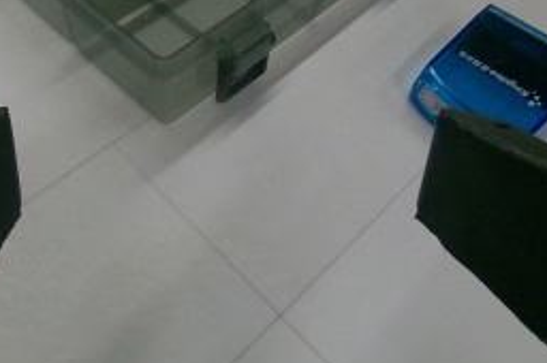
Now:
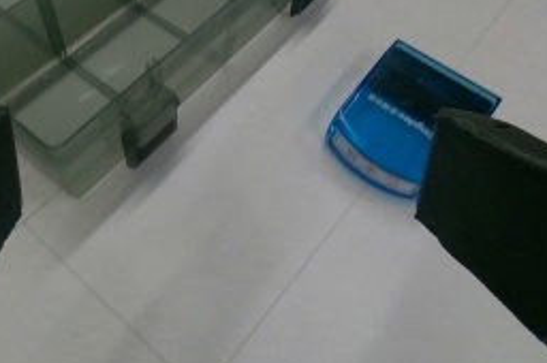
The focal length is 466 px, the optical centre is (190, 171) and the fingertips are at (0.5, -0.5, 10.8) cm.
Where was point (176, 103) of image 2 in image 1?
[271, 41]
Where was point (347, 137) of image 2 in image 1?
[436, 90]
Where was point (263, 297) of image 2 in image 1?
[344, 232]
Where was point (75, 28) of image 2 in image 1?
out of view
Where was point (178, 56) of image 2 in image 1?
[268, 2]
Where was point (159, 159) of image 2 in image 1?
[245, 98]
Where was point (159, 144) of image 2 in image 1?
[248, 82]
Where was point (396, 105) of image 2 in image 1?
[488, 63]
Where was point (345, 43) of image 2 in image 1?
[431, 12]
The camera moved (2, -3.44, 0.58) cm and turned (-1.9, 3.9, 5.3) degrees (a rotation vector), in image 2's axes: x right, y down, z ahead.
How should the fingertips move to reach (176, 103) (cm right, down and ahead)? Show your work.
Match in image 1: (271, 41)
Lens distortion: small
Without the rotation = (271, 41) rotated by (1.9, -3.9, -5.3) degrees = (226, 20)
Shift in y = 20 - 103 = -83 px
Pixels from centre = 20 - 171 = -151 px
Depth = (focal length · move down - pixels from centre · move ahead) / shift = (466 · (-3.44) - (-151) · 0.58) / (-83) = (-1603.04 - (-87.58)) / (-83) = -1515.46 / (-83) = 18.3 cm
Right of the camera = (x - centre x) · depth / focal length = (176 - 190) · 18.3 / 466 = -0.5 cm
Down from the camera = (y - centre y) · depth / focal length = (103 - 171) · 18.3 / 466 = -2.7 cm
From the fingertips = (right, down, depth) - fingertips = (-0.5, -2.7, 18.3) - (0.5, -0.5, 10.8) = (-1.0, -2.2, 7.5) cm
Would the fingertips close on that exact spot? no
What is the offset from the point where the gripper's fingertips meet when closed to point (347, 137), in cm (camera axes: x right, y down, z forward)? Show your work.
Match in image 1: (436, 90)
Lens distortion: small
Without the rotation = (436, 90) rotated by (1.9, -3.9, -5.3) degrees = (389, 56)
Shift in y = 56 - 137 = -81 px
Pixels from centre = 56 - 171 = -115 px
Depth = (focal length · move down - pixels from centre · move ahead) / shift = (466 · (-3.44) - (-115) · 0.58) / (-81) = (-1603.04 - (-66.7)) / (-81) = -1536.34 / (-81) = 19.0 cm
Right of the camera = (x - centre x) · depth / focal length = (347 - 190) · 19.0 / 466 = 6.4 cm
Down from the camera = (y - centre y) · depth / focal length = (137 - 171) · 19.0 / 466 = -1.4 cm
From the fingertips = (right, down, depth) - fingertips = (6.4, -1.4, 19.0) - (0.5, -0.5, 10.8) = (5.9, -0.9, 8.2) cm
Would the fingertips close on that exact spot? no
